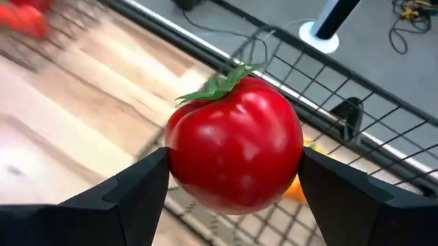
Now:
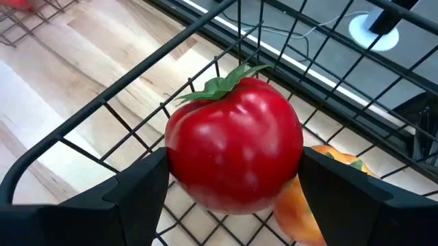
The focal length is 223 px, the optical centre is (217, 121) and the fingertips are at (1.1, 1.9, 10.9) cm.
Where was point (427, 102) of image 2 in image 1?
[351, 104]
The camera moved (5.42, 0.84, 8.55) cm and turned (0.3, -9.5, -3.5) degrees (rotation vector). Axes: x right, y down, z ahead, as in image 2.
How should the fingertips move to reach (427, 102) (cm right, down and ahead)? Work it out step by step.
In image 1: (351, 104)
Lens distortion: small
With the camera's turn undone = (351, 104) rotated by (-0.3, 9.5, 3.5) degrees = (408, 114)
Disparity in x = 408 - 427 = -19 px
Pixels from centre = 408 - 217 = 191 px
Depth = (focal length * move right - pixels from centre * move ahead) / disparity = (223 * 5.42 - 191 * 8.55) / (-19) = (1208.66 - 1633.05) / (-19) = -424.39 / (-19) = 22.3 cm
Right of the camera ≈ 21.3 cm
Down from the camera ≈ -1.9 cm
From the fingertips = (right, down, depth) - fingertips = (21.3, -1.9, 22.3) - (1.1, 1.9, 10.9) = (20.2, -3.8, 11.4) cm
Between the fingers? no
